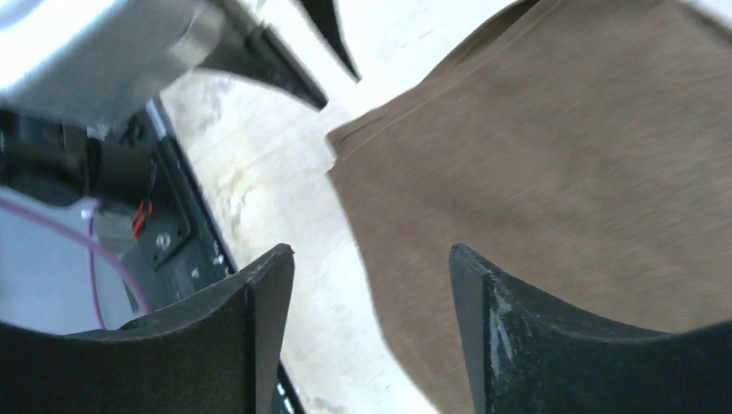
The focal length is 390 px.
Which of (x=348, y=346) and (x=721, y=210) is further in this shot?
(x=348, y=346)

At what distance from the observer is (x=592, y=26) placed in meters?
0.235

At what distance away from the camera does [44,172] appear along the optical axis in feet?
1.028

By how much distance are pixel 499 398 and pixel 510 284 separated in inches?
1.13

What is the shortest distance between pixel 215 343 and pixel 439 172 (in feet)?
0.717

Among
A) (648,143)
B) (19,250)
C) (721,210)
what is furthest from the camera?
(19,250)

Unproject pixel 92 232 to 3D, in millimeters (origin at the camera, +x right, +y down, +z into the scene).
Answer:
(-320, 30, 455)

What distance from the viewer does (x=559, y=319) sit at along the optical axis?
0.075 m

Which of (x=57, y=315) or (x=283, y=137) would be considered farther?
(x=57, y=315)

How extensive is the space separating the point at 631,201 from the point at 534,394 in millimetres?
191

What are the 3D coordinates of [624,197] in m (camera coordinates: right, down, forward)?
(0.150, -0.005, 0.218)

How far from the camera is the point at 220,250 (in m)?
0.364

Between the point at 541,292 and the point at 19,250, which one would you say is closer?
the point at 541,292

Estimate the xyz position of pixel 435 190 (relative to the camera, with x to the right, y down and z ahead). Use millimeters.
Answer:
(50, -12, 275)

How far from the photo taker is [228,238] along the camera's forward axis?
36.4cm

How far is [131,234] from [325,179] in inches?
9.74

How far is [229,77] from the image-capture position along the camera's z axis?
0.401m

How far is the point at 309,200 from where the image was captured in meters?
0.327

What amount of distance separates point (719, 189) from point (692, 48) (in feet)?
0.267

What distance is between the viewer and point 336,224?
31.1cm

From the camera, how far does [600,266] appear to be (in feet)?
0.708

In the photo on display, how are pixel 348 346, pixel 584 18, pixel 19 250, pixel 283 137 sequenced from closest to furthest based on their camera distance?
pixel 584 18 < pixel 348 346 < pixel 283 137 < pixel 19 250

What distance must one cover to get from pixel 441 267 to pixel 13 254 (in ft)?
1.975
